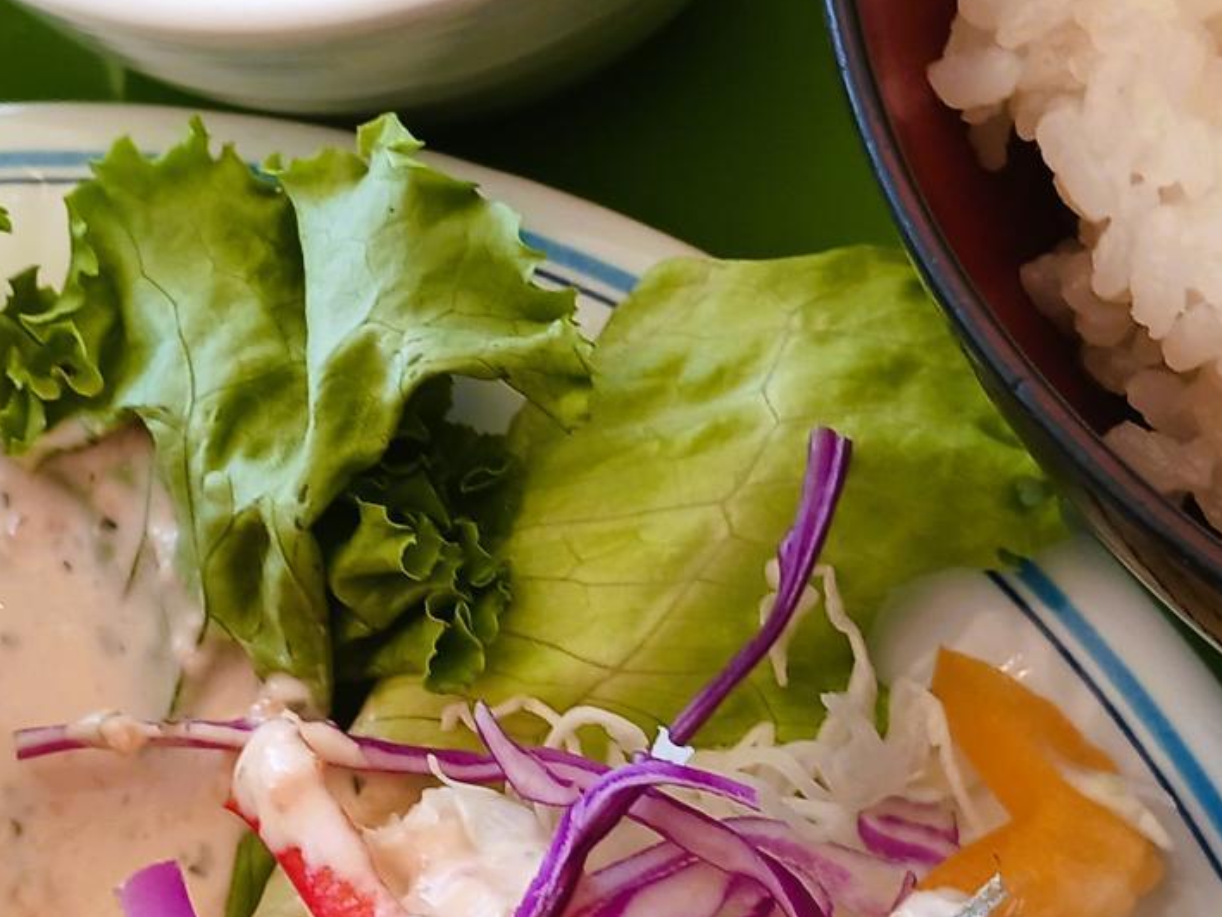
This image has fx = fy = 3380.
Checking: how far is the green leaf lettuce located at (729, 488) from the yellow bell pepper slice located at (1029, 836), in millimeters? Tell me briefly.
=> I'd say 34 mm.
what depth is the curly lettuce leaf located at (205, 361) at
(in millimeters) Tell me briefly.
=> I'd estimate 257 mm.
